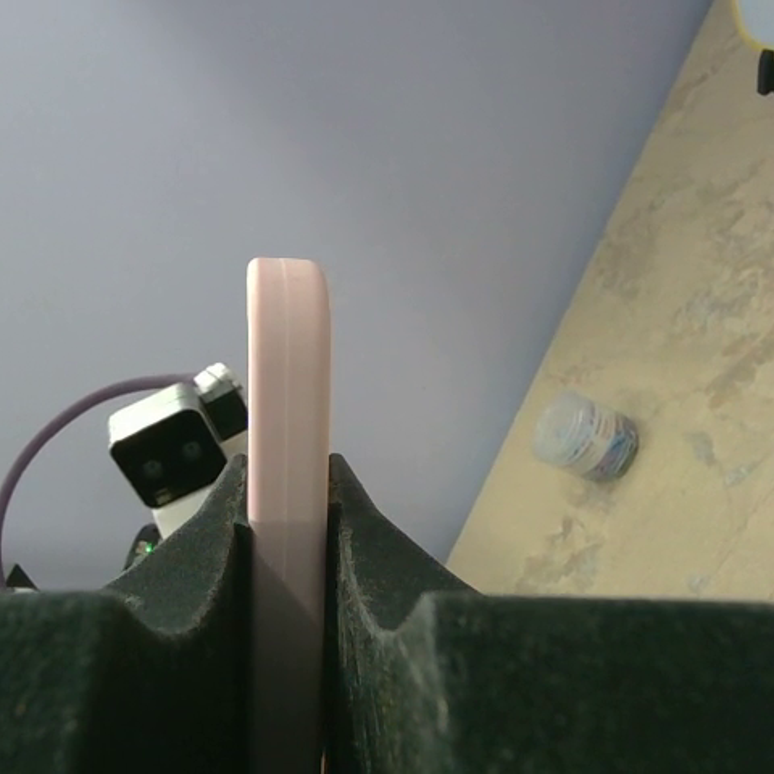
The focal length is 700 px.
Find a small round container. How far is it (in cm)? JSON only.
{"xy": [584, 442], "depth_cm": 51.1}
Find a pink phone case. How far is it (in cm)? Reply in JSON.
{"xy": [286, 282], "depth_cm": 10.7}
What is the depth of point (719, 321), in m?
0.486
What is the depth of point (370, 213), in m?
0.732
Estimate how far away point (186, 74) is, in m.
0.705
